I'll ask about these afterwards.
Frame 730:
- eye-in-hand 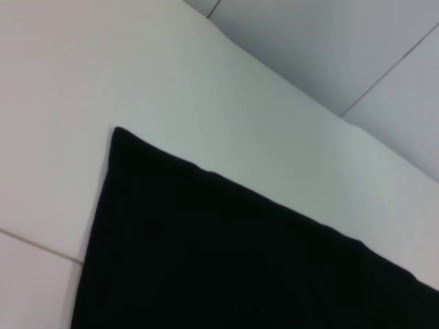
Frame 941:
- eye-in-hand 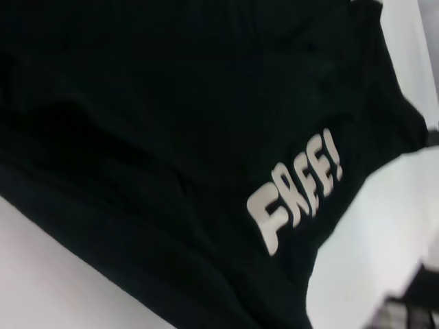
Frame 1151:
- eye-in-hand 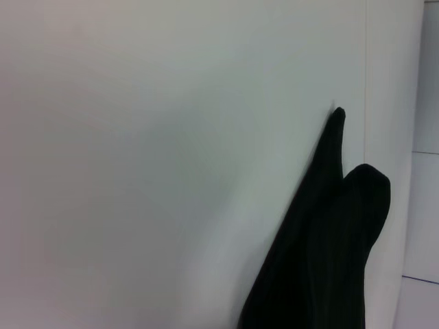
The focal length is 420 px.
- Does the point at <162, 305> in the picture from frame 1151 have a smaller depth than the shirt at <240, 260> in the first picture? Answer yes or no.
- Yes
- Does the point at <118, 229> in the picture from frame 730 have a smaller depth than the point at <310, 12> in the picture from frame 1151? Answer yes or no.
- No
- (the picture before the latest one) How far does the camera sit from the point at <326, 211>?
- About 388 mm
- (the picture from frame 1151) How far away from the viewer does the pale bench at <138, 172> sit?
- About 111 mm
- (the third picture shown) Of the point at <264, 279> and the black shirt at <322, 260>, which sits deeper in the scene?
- The black shirt at <322, 260>
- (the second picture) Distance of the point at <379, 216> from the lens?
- About 481 mm
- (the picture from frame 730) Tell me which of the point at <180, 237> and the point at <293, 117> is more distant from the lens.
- The point at <293, 117>
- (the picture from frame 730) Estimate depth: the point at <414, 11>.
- About 748 mm
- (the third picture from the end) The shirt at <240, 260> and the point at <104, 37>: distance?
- About 303 mm
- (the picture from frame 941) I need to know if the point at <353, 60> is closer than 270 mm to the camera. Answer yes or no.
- No
